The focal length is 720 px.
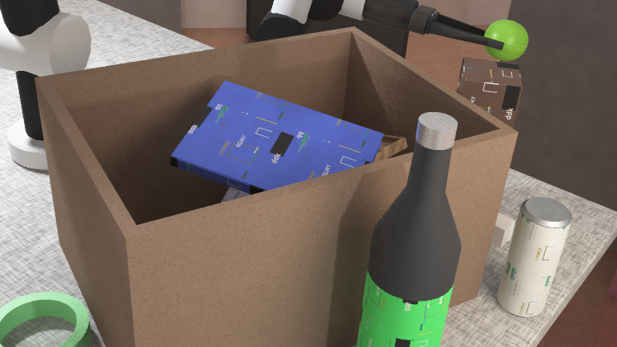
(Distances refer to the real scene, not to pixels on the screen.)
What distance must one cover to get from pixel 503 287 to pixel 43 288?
51.4 cm

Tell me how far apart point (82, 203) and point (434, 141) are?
33.0cm

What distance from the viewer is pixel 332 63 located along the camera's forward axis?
930 mm

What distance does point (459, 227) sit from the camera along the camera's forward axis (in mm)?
753

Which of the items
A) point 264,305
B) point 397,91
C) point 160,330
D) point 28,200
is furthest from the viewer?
point 28,200

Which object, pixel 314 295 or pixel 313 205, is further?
pixel 314 295

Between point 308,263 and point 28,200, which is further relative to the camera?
point 28,200

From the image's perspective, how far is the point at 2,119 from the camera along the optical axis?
1.114 metres

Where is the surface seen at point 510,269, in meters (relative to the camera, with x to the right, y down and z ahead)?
(0.221, 0.106, 0.797)

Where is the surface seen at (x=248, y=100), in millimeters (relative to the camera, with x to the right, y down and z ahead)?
(-67, -82, 812)

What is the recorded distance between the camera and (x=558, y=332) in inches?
80.93

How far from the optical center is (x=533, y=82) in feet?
7.630

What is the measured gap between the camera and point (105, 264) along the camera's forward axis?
25.05 inches

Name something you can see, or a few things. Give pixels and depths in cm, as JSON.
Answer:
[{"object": "book", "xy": [270, 142], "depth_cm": 77.2}, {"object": "can", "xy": [534, 255], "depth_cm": 76.6}, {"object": "bottle", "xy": [412, 262], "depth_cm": 58.8}]

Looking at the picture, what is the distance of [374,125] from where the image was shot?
0.924m

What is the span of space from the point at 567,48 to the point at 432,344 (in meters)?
1.787

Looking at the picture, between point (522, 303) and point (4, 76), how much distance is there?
3.036 feet

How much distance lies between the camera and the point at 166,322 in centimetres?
60.7
